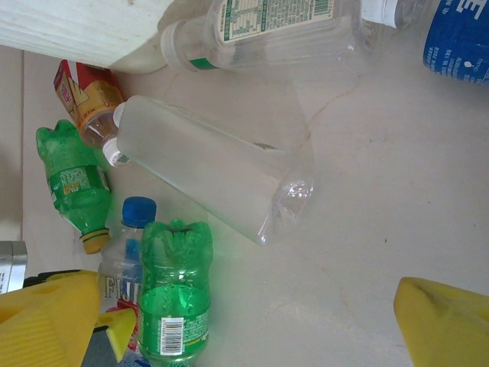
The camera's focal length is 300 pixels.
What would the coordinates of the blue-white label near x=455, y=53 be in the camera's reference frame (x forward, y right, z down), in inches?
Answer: (5.0, 3.6, -2.2)
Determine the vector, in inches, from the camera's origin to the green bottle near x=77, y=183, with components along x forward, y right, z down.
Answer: (13.1, -7.3, 0.0)
